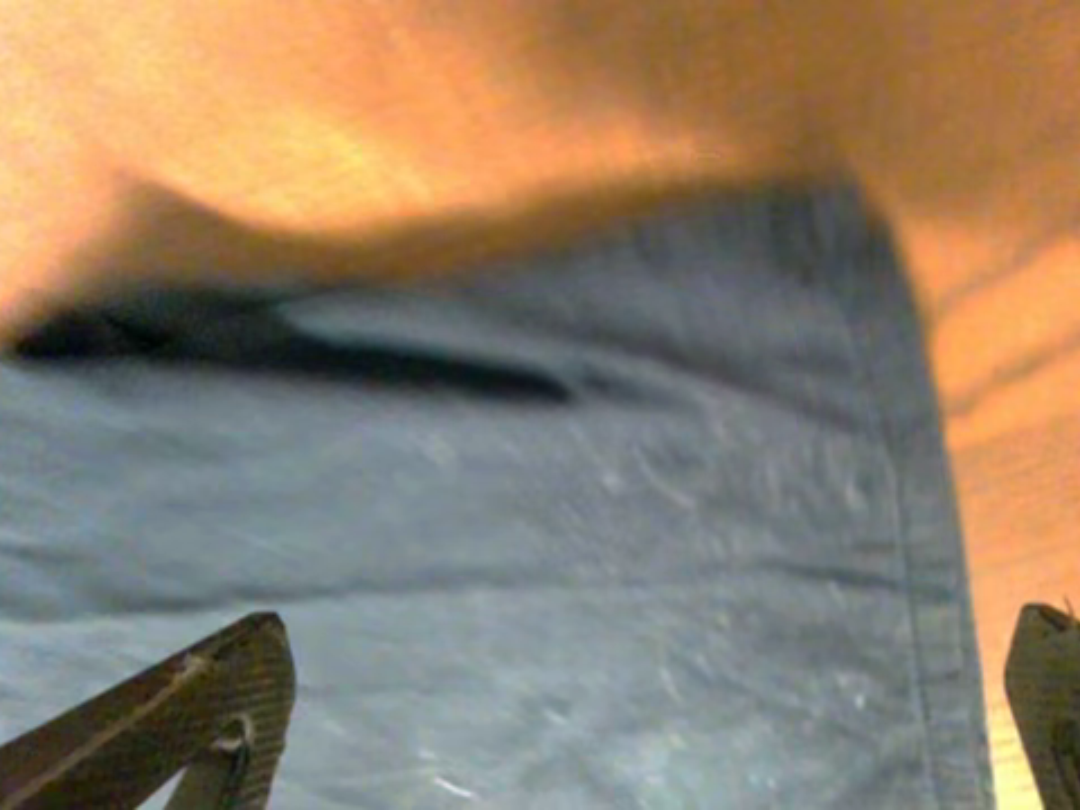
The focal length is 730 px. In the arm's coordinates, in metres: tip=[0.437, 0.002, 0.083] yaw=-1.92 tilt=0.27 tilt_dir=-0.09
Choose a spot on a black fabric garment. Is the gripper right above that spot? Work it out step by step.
Black fabric garment: pixel (563, 480)
Where the gripper would land: (670, 481)
Error right in the picture: about -0.028 m
Error up in the picture: about 0.000 m
Picture right, in the arm's axes = (cos(yaw), sin(yaw)) = (cos(-1.92), sin(-1.92)) = (-0.342, -0.940)
Picture up, in the arm's axes = (-sin(yaw), cos(yaw)) = (0.940, -0.342)
Move = error right * picture right + error up * picture up = -0.028 * (-0.342, -0.940) + 0.000 * (0.940, -0.342) = (0.010, 0.026) m
New position = tip + move = (0.437, 0.002) + (0.010, 0.026) = (0.447, 0.028) m
Distance to move = sqrt(0.010^2 + 0.026^2) = 0.028 m
Lined up (within 0.02 m)? 0.028 >= 0.02, so no
